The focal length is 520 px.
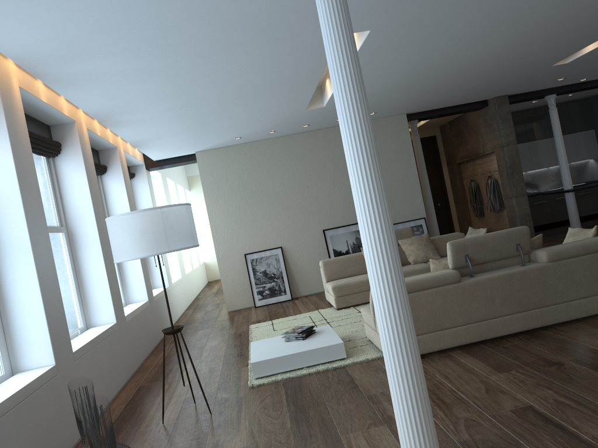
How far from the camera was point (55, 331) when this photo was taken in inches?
164

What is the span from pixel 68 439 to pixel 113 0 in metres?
3.21

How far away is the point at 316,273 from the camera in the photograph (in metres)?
9.64

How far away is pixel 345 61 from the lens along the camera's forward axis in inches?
99.9

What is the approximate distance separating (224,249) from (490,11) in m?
6.10

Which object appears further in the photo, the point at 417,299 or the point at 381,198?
the point at 417,299

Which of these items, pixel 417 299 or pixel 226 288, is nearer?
pixel 417 299

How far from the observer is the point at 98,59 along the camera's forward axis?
4179 mm

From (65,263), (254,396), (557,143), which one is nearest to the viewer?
(254,396)

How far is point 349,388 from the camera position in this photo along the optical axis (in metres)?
4.17

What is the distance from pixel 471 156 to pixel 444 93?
330cm

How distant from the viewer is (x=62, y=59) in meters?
4.02

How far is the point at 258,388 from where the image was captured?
463 centimetres

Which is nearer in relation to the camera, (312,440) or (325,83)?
(312,440)

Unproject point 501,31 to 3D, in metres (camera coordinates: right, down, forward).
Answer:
(2.21, -2.10, 5.65)

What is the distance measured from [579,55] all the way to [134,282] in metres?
7.50

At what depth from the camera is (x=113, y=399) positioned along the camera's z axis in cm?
525

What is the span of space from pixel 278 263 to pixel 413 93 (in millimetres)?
3782

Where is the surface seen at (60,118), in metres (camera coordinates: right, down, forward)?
(-2.58, -1.15, 5.60)

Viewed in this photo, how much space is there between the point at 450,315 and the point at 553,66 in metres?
5.59

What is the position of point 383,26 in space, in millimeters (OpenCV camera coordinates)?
(778, -1809, 4740)

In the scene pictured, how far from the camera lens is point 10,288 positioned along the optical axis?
4.02 metres

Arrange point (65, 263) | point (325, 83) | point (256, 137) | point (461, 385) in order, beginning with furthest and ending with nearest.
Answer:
1. point (256, 137)
2. point (325, 83)
3. point (65, 263)
4. point (461, 385)
